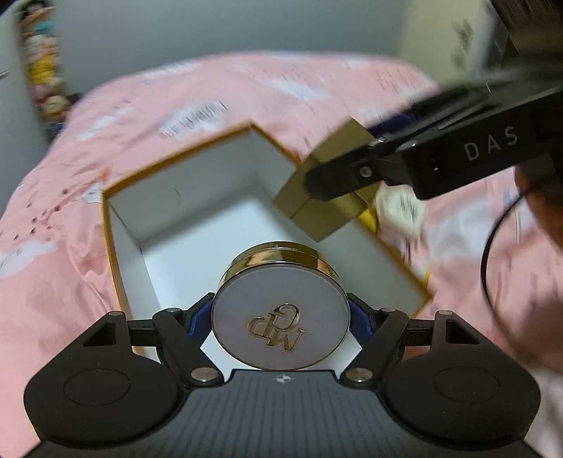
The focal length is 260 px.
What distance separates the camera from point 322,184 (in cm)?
15.4

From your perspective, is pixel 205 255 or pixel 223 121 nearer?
pixel 205 255

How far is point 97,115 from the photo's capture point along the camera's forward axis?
674 millimetres

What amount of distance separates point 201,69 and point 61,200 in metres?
0.576

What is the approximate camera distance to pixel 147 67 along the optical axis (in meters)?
1.517

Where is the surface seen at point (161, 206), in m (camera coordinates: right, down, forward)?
(-0.179, -0.039, 0.368)

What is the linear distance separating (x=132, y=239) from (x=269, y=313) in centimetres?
30.8

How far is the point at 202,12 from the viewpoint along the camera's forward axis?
4.504 feet

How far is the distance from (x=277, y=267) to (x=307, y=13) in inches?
94.31

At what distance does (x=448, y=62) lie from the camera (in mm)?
1607

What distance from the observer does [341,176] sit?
14.3 cm

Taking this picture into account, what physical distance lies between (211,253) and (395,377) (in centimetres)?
34.0

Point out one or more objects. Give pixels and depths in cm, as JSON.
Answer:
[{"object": "open orange box", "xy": [116, 243], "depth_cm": 27.2}, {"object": "round gold compact", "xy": [280, 319], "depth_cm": 11.7}]

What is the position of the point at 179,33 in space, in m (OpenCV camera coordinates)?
(-0.751, -1.463, 1.433)

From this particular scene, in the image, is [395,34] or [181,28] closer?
[181,28]

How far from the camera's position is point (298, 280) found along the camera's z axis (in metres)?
0.113

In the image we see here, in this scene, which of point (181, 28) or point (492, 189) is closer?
point (492, 189)

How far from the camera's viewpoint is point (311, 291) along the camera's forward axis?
0.114 m
